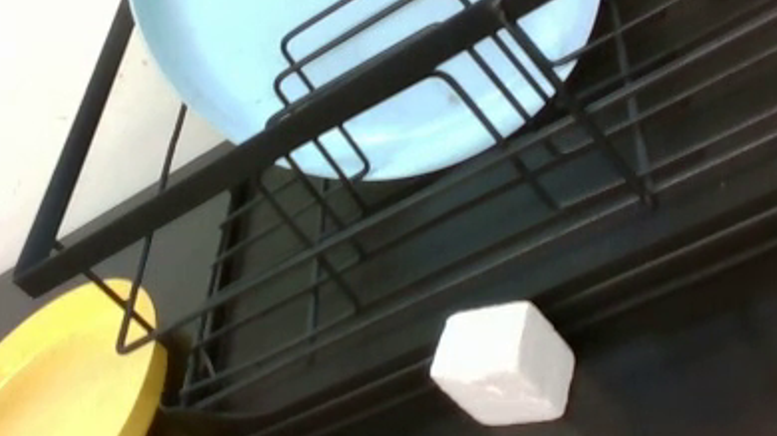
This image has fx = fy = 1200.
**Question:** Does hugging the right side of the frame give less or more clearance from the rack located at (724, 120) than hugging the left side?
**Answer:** less

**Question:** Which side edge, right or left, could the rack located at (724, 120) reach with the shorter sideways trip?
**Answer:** right

